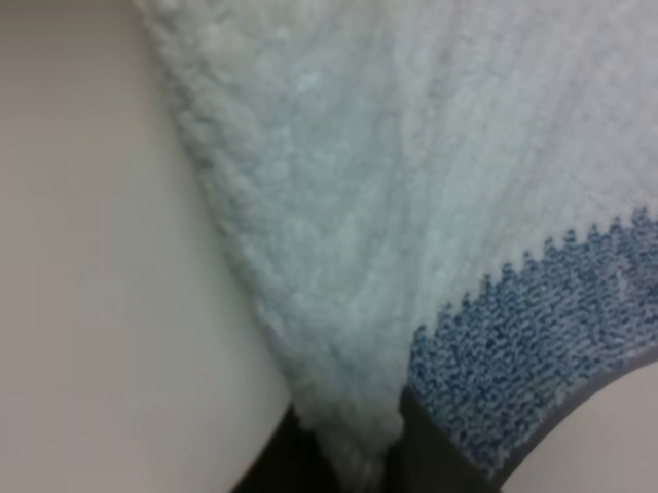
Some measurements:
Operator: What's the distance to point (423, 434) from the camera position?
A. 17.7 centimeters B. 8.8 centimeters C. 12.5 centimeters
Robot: B.
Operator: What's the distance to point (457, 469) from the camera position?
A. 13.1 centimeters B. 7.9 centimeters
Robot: B.
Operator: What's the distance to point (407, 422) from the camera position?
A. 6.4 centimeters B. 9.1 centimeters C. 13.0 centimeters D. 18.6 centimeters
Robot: B.
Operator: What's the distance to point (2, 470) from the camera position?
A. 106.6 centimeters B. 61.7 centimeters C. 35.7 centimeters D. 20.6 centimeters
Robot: D.
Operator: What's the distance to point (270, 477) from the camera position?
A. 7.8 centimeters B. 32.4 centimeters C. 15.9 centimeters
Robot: A.
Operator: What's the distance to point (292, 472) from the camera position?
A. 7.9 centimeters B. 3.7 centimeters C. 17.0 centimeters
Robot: A.
